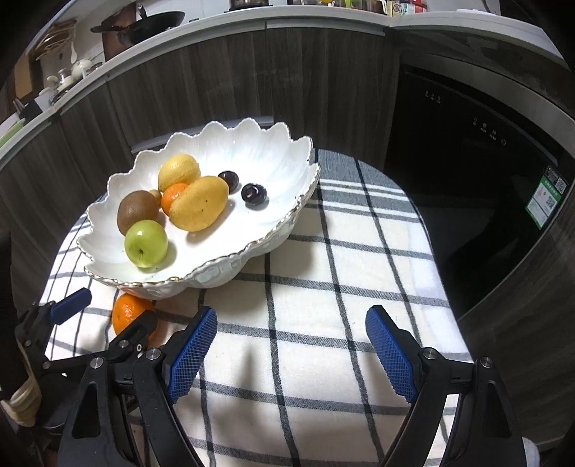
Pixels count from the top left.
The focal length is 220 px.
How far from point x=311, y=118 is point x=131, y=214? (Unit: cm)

63.9 cm

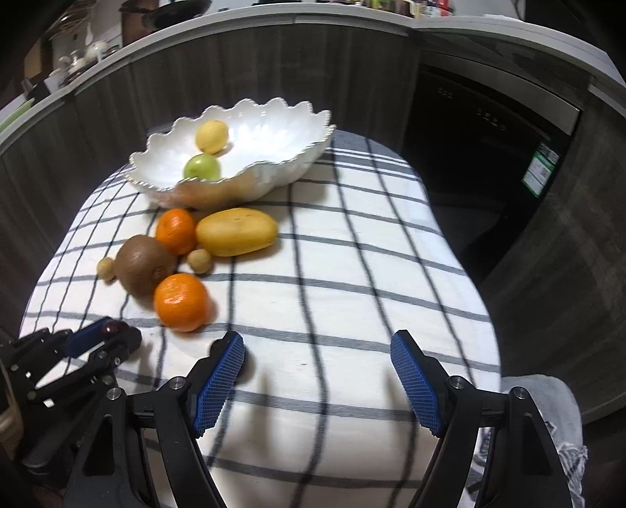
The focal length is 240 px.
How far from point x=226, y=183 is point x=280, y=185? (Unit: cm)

6.6 cm

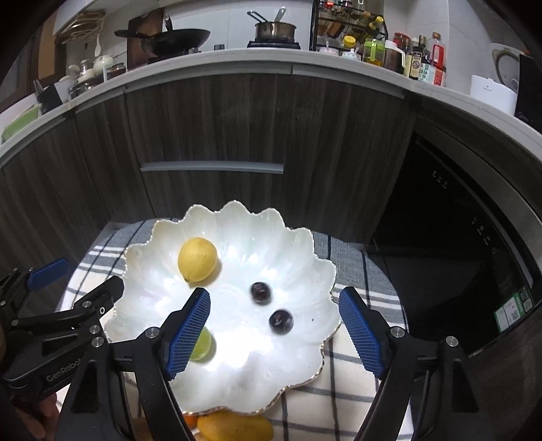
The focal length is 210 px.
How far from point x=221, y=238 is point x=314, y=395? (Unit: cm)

25.8 cm

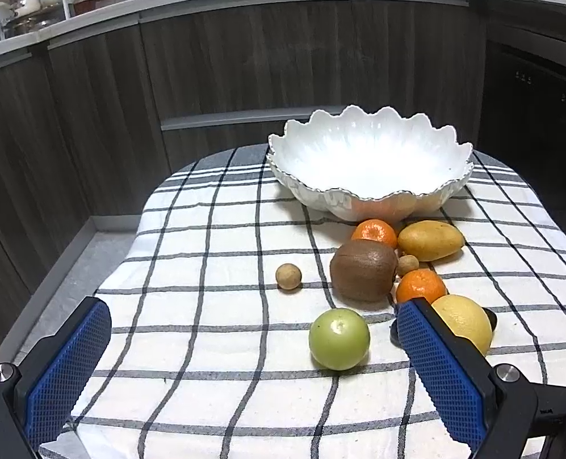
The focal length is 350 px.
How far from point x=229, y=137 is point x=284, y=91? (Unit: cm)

21.6 cm

